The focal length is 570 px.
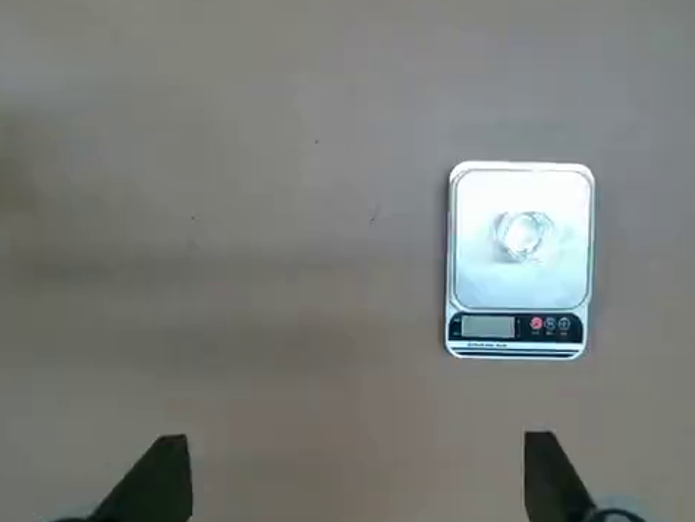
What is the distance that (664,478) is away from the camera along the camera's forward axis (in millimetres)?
600

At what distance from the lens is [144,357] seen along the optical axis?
635 mm

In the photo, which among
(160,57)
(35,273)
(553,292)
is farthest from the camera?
(35,273)

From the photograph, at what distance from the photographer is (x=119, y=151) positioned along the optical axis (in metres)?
0.61

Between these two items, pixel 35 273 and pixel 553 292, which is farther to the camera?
pixel 35 273

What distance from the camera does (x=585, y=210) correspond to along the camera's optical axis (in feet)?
1.78

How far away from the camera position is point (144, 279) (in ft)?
2.05

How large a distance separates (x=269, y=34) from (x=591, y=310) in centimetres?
44.4

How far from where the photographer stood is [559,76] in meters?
0.56

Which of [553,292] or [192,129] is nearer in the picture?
[553,292]

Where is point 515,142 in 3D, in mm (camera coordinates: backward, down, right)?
(-573, -123, 174)

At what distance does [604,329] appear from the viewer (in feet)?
1.93

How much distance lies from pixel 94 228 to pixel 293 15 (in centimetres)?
30.7

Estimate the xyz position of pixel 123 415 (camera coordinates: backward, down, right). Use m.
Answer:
(-0.644, 0.168, -0.242)

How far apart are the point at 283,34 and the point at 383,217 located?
8.45 inches

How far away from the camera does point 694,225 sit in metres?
0.57

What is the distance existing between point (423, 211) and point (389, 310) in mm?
110
